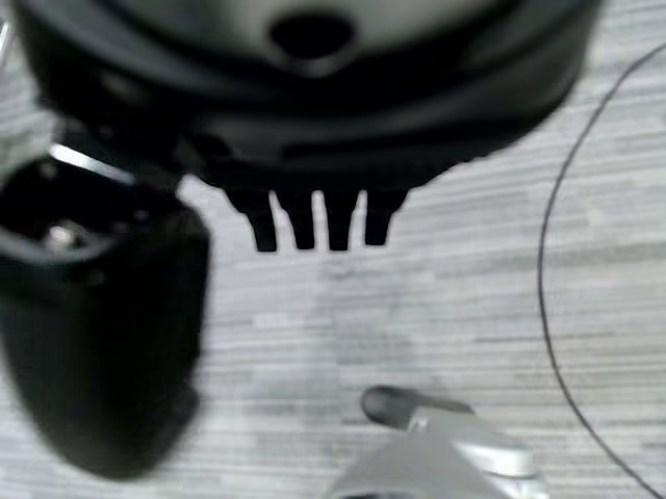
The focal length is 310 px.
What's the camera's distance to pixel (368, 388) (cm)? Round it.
It's roughly 60 cm from the lens.
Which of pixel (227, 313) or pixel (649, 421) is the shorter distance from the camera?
The nearer one is pixel (649, 421).
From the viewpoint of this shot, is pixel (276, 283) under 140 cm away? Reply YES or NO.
YES
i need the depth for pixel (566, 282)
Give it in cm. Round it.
Somewhere near 56 cm.
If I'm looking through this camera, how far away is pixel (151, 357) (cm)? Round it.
Roughly 8 cm.
